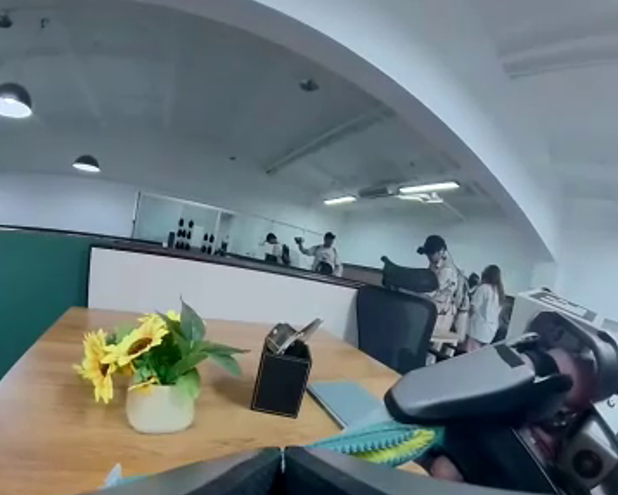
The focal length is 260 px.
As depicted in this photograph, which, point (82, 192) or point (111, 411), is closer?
point (111, 411)

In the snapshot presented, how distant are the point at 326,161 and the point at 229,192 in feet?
6.391

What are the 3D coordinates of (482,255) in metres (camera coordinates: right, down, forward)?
(3.006, 0.003, 4.229)

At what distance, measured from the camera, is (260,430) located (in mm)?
338

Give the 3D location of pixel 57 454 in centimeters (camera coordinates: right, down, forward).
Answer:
(-30.1, 22.3, 16.2)

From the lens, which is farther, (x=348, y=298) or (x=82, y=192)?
(x=82, y=192)

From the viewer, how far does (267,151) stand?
16.289ft

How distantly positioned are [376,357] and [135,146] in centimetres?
521.8

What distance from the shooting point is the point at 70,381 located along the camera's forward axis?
0.989 feet

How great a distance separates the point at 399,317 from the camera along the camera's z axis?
1.276 m

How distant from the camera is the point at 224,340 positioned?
0.711m

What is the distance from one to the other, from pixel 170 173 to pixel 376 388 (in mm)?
5151

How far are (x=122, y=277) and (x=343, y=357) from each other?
787mm

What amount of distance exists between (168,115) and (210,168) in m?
1.309

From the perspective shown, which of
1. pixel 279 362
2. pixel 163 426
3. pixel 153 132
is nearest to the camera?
pixel 163 426

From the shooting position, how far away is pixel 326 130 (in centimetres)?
405.7

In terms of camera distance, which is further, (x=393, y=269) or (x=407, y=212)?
(x=407, y=212)

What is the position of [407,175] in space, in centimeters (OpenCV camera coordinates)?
(178.8, -135.9, 481.5)

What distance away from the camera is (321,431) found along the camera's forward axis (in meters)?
0.370

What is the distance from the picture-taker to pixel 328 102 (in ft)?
11.061

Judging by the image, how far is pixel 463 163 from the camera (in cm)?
202.9

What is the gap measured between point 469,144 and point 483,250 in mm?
3166

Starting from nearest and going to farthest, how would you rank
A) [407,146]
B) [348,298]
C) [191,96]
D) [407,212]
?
[348,298]
[191,96]
[407,146]
[407,212]
